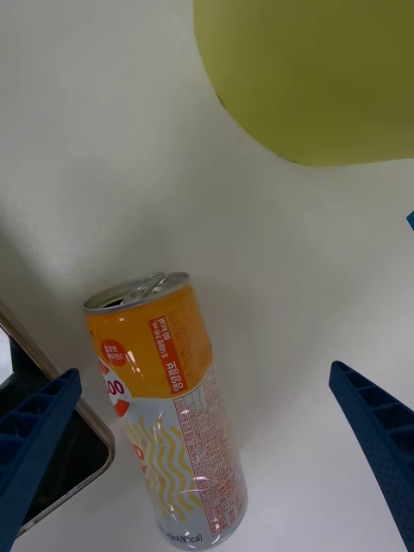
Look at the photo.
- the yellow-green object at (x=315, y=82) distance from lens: 0.11 m.
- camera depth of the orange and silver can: 0.14 m.
